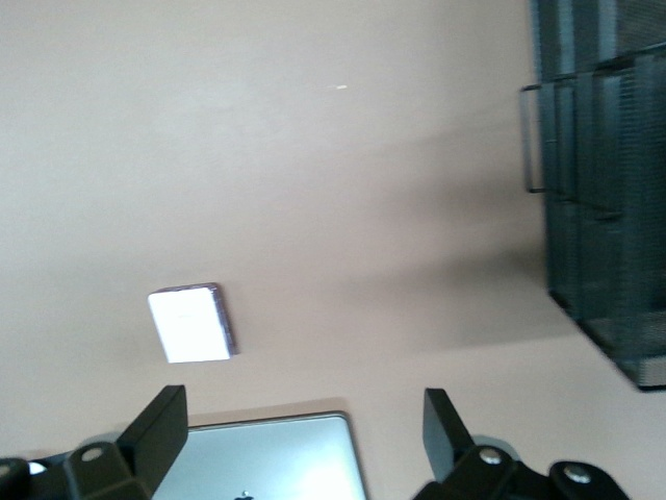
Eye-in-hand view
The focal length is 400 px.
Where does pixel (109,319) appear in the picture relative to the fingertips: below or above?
Above
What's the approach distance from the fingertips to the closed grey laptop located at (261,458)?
About 29.2 cm
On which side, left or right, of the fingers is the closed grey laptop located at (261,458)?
Left
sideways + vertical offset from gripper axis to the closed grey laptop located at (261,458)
7.5 cm left; 22.3 cm down
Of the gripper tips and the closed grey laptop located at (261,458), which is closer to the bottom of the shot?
The closed grey laptop located at (261,458)
